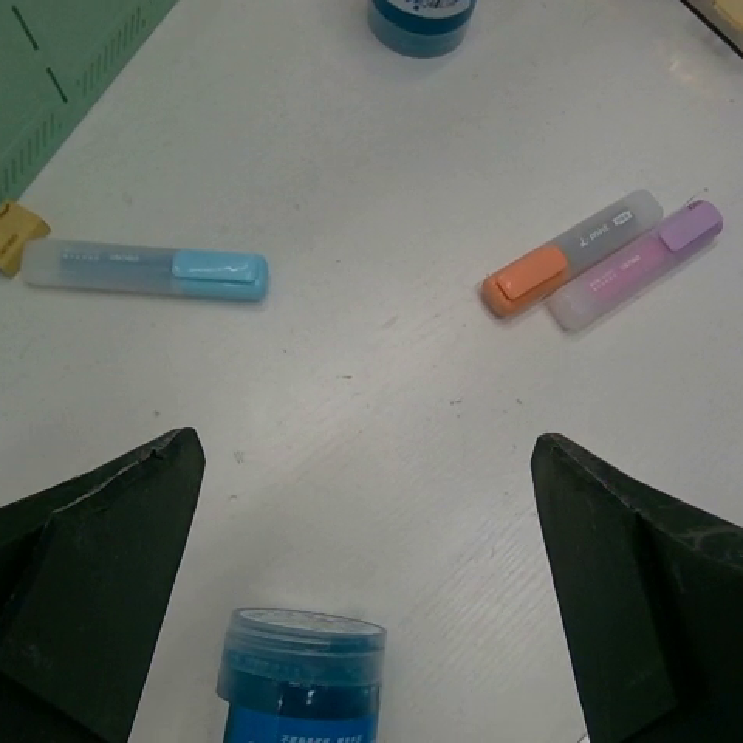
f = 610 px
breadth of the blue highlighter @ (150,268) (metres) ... 0.024
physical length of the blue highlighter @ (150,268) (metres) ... 0.121
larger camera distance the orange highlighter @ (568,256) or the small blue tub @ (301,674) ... orange highlighter
